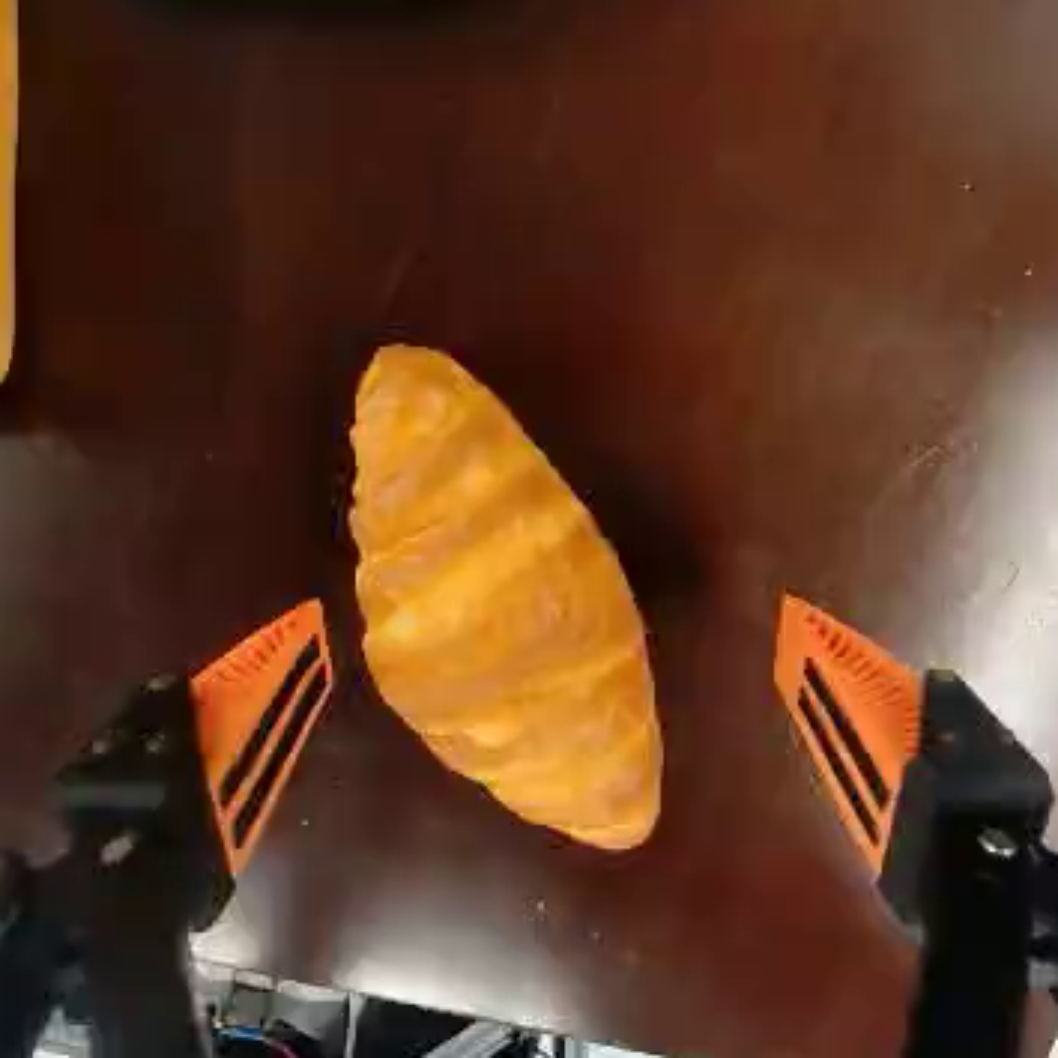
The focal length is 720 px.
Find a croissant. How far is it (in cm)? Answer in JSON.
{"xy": [509, 599], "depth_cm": 15.9}
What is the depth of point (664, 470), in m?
0.196
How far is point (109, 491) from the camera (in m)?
0.199
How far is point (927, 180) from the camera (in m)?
0.181
